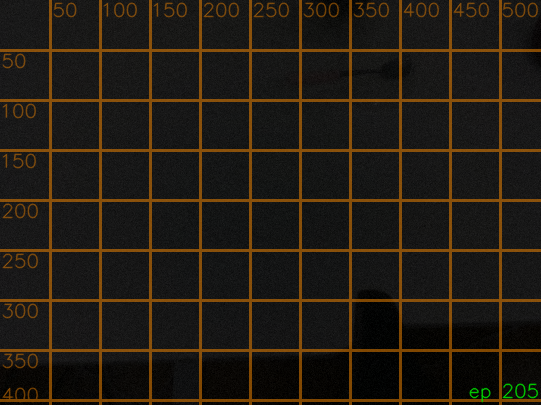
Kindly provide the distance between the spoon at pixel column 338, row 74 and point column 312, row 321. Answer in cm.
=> 27 centimetres
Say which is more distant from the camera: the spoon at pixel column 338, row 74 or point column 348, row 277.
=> the spoon at pixel column 338, row 74
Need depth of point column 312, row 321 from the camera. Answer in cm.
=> 46 centimetres
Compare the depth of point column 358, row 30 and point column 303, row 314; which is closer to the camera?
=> point column 303, row 314
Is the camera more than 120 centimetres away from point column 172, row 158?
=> no
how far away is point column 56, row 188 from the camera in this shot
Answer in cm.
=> 53 centimetres
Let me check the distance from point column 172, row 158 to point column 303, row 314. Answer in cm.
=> 21 centimetres
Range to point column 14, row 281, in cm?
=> 49 centimetres
